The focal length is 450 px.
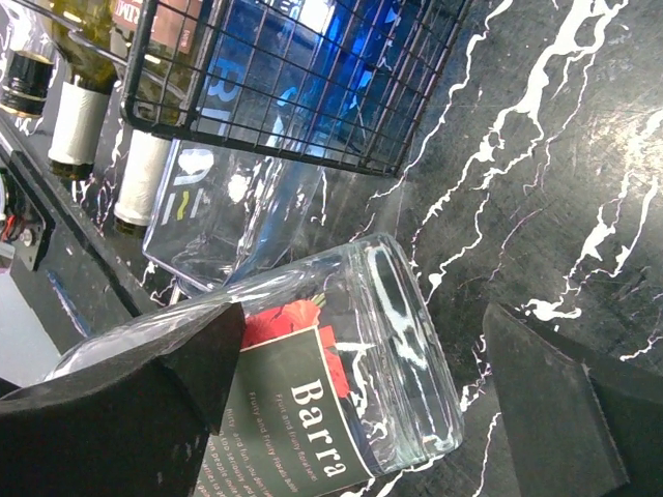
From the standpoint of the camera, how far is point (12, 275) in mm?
555

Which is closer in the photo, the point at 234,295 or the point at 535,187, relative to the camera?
the point at 234,295

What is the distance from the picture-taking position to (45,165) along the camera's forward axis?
50.3 centimetres

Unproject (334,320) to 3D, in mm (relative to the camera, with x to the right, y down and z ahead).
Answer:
(1, 24, 148)

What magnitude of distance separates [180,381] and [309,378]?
50 millimetres

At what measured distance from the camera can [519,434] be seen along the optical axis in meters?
0.111

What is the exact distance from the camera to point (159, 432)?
0.304 feet

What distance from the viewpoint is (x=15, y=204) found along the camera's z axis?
526 mm

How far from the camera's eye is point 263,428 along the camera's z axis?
0.146 meters

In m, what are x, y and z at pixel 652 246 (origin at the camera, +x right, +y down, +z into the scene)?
(0.133, -0.001, 0.175)

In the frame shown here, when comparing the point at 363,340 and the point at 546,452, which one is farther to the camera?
the point at 363,340

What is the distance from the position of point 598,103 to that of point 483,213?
0.069m

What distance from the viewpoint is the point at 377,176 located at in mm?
236

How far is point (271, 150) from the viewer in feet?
0.571

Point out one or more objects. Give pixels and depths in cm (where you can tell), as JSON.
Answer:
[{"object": "square clear bottle", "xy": [230, 217]}, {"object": "rack", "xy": [292, 84], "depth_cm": 19.0}]

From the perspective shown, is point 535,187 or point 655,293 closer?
point 655,293

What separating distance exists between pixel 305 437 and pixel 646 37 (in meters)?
0.203

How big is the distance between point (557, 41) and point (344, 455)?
7.61 inches
